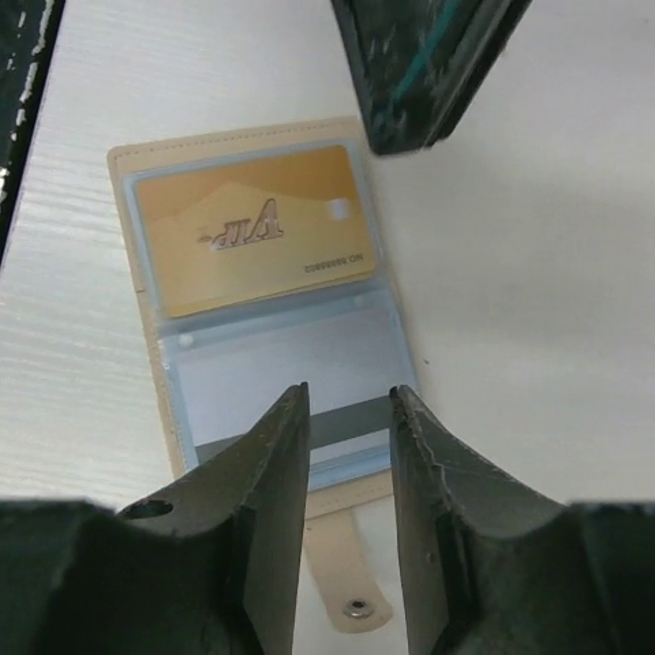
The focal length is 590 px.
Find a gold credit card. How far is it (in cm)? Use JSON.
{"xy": [254, 224], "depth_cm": 23.3}
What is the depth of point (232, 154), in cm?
23.5
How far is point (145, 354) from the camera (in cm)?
22.8
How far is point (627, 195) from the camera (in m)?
0.282
